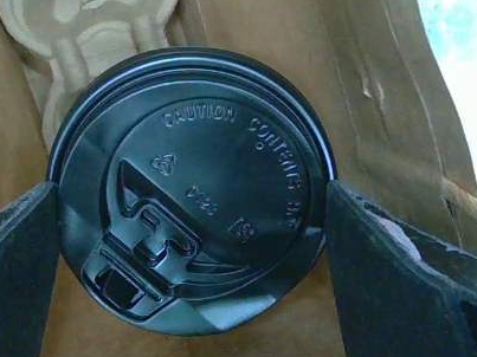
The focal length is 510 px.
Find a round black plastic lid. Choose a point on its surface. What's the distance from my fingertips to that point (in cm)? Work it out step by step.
Where the fingertips would meet: at (193, 192), depth ~ 14.9 cm
Round black plastic lid: at (193, 164), depth ~ 14.0 cm
Ahead = object depth - fingertip depth = 14.0 - 14.9 = -0.9 cm
Right of the fingertips ~ 0.0 cm
Down from the fingertips ~ -0.9 cm
Total distance = sqrt(ahead**2 + right**2 + down**2) = sqrt((-0.9)**2 + 0.0**2 + (-0.9)**2) = 1.3 cm
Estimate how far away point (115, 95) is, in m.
0.14
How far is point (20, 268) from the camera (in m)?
0.10
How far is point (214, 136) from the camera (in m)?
0.14
